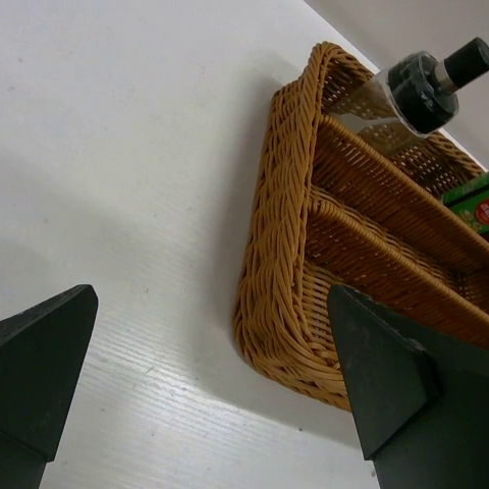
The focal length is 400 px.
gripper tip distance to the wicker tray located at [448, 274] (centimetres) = 36
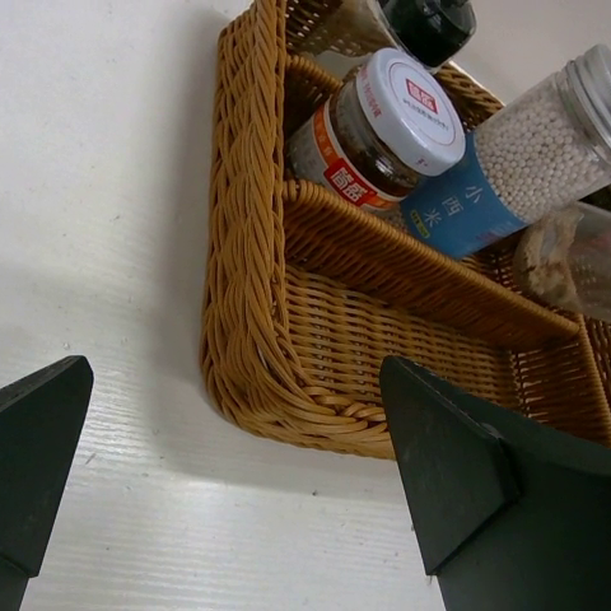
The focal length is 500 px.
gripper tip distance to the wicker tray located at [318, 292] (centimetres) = 14
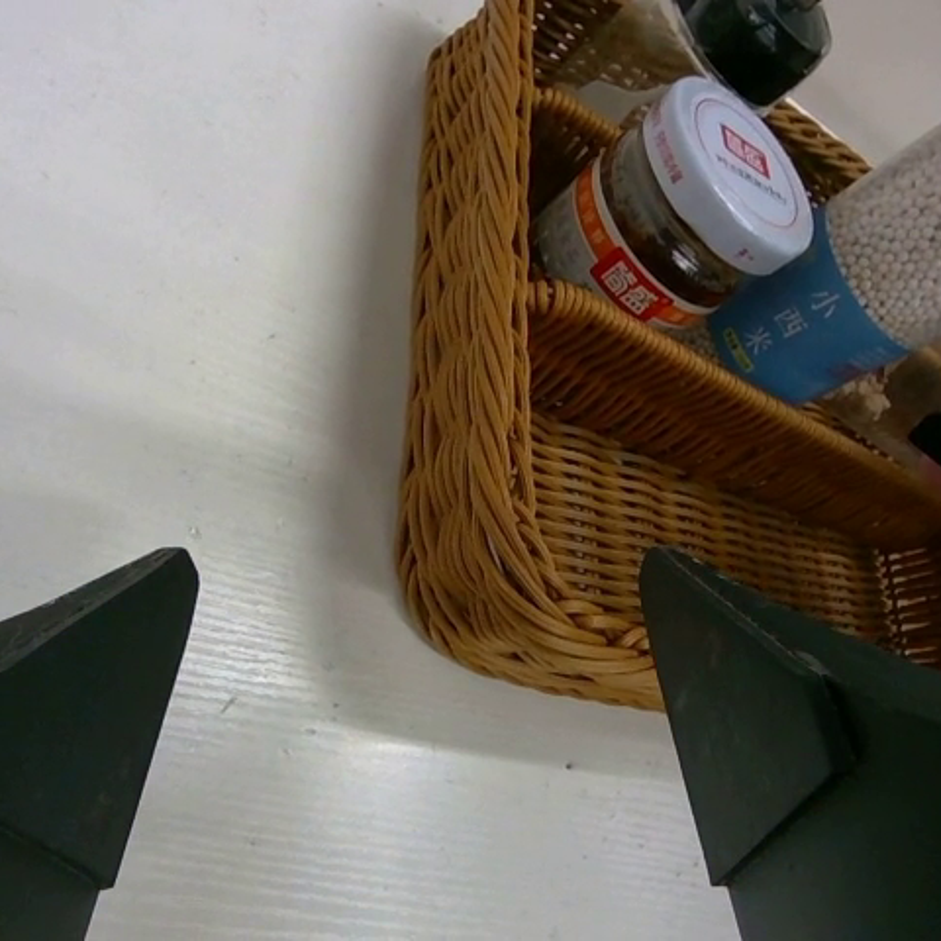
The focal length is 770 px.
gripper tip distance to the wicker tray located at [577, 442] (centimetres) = 14
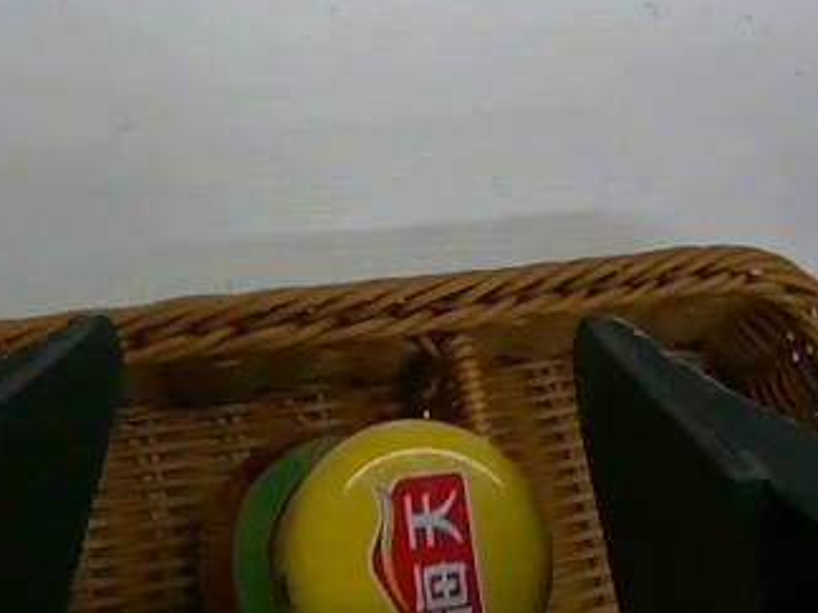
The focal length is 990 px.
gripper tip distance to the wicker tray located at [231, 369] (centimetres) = 13
